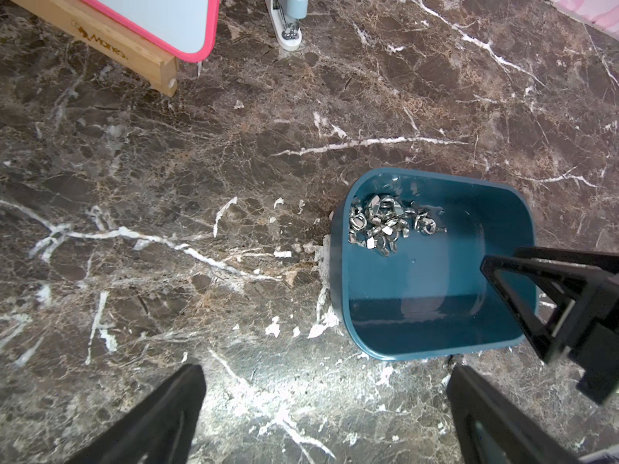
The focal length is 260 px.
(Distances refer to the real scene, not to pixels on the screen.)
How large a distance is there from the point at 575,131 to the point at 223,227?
0.592 m

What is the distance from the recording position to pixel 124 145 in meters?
0.242

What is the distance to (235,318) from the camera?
0.834 ft

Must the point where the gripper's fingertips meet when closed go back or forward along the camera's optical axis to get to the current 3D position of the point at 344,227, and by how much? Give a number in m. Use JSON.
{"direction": "forward", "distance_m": 0.126}

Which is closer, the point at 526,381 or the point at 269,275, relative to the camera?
the point at 269,275

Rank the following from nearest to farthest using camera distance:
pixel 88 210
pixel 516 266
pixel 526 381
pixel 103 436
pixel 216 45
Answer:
pixel 103 436
pixel 516 266
pixel 88 210
pixel 216 45
pixel 526 381

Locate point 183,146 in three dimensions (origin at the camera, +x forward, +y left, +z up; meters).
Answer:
(0.255, 0.118, 0.076)

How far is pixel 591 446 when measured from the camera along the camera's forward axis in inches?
14.64

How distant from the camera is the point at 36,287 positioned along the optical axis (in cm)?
21.8

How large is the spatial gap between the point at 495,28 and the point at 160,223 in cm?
53.5

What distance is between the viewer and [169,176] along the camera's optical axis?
24.9 cm

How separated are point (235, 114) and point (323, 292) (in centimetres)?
19.5

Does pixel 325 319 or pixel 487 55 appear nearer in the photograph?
pixel 325 319

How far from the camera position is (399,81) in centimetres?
32.9

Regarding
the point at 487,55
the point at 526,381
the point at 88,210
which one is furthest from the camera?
the point at 487,55

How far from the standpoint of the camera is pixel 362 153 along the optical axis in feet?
1.003

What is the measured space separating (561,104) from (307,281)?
52.5cm

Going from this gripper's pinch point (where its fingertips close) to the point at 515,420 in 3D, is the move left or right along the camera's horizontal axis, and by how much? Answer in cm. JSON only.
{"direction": "right", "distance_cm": 4.9}

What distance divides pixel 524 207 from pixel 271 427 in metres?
0.350

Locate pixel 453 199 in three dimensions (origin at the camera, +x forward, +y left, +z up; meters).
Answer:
(0.312, -0.180, 0.037)

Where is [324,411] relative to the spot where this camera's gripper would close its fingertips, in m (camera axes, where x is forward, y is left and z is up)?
(0.174, -0.010, -0.125)

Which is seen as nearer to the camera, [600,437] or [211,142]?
[211,142]

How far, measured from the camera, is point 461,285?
0.325 meters

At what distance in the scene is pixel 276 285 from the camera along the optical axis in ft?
0.876

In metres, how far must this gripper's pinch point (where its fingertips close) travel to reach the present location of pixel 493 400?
0.053

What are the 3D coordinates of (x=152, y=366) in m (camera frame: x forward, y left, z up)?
(0.233, 0.135, -0.109)

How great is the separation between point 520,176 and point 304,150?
1.115ft
